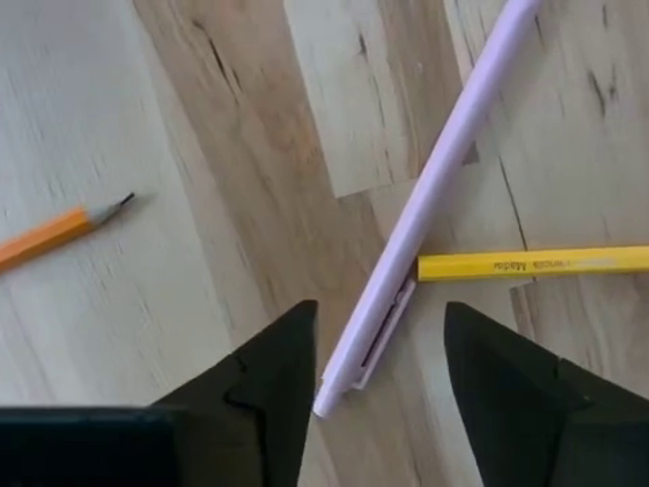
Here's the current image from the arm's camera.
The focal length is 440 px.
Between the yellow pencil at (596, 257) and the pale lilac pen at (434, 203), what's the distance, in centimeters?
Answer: approximately 5.1 cm
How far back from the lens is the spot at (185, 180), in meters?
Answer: approximately 0.137 m
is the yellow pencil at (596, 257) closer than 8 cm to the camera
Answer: no
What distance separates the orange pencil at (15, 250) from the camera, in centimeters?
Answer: approximately 14.4 cm
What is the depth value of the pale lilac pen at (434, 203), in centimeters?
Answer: approximately 12.9 cm
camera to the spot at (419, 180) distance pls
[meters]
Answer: approximately 0.128 m
